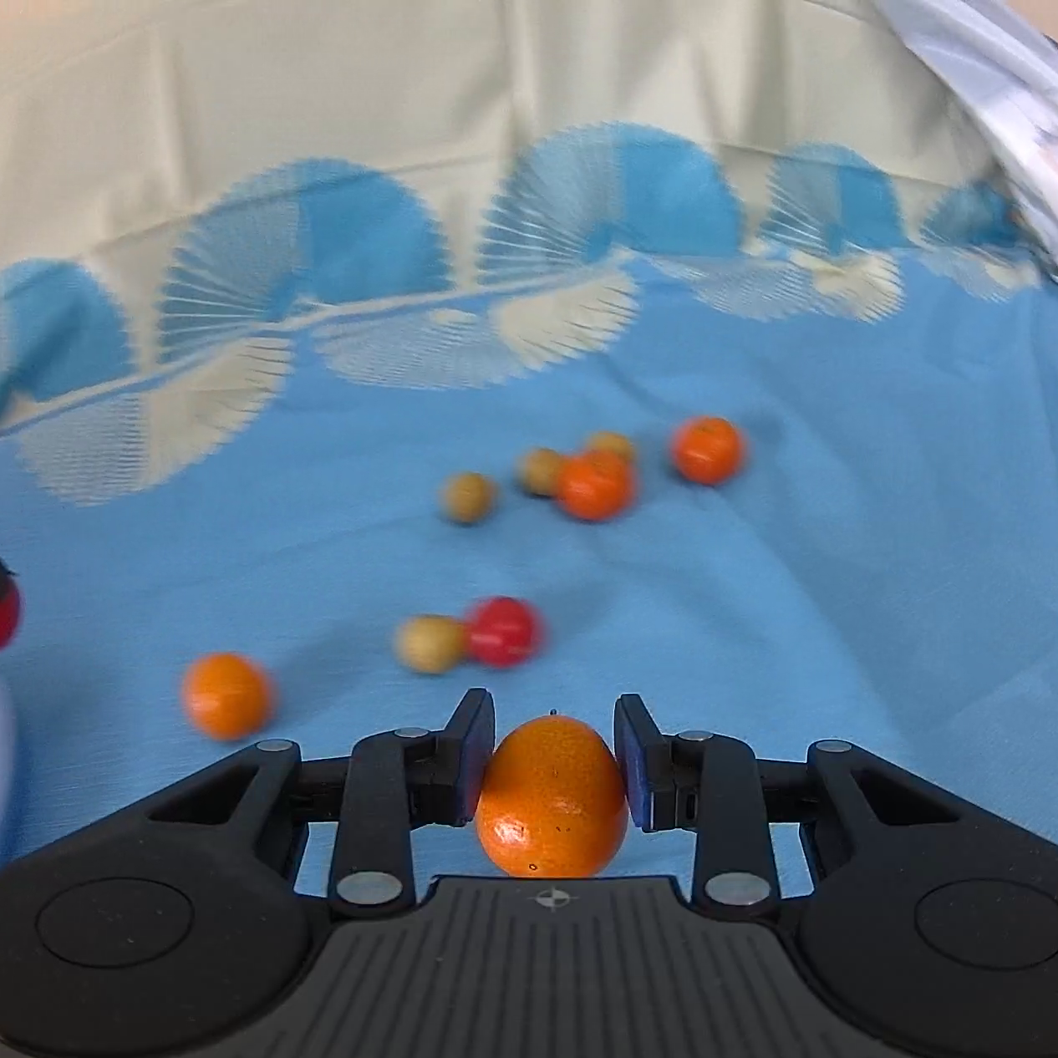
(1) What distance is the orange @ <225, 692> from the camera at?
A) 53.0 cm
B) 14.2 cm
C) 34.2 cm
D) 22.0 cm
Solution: D
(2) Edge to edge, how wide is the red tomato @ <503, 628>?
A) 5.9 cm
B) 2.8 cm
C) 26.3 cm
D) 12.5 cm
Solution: B
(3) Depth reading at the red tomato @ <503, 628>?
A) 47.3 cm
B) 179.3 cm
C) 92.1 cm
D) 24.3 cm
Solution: D
